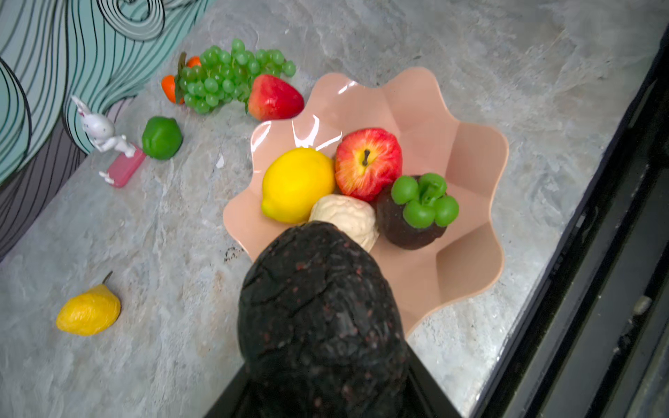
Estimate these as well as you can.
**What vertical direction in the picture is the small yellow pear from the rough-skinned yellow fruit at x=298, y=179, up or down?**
down

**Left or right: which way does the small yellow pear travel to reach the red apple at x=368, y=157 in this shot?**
right

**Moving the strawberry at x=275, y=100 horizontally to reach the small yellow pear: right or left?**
left

